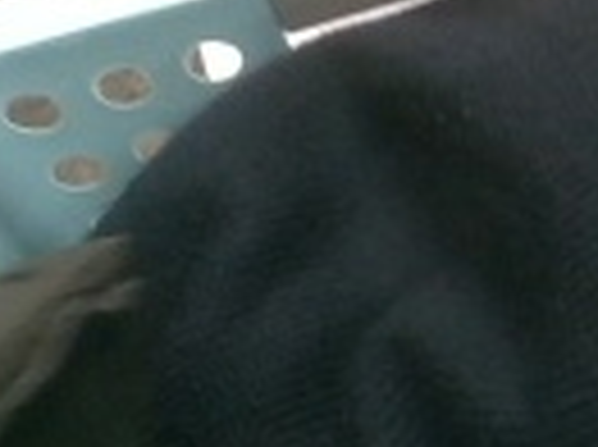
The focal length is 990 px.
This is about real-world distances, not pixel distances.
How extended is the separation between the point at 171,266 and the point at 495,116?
42 mm

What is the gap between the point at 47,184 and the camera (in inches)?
6.90

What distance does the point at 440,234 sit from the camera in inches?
4.56

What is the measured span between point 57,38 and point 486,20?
6.5 cm

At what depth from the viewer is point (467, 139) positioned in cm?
11.8

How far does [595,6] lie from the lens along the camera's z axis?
0.123m

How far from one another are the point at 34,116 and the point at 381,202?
0.237 feet

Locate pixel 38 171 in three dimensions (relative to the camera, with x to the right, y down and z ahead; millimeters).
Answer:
(-42, -9, 173)

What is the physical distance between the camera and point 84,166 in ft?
0.569

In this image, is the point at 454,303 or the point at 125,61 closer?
the point at 454,303

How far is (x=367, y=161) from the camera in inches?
4.83

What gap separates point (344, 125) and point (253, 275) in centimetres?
3.0

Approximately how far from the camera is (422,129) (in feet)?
0.397

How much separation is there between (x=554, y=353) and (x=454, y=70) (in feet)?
0.128

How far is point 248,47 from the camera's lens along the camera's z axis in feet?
0.522

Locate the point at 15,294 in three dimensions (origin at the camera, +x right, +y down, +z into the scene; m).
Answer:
(-0.023, 0.006, 0.089)

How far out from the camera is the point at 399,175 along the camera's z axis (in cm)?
12.1

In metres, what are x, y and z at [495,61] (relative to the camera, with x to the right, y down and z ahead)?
(0.025, -0.020, 0.121)

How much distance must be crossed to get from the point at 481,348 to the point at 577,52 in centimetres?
4.0

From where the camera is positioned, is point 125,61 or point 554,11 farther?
point 125,61
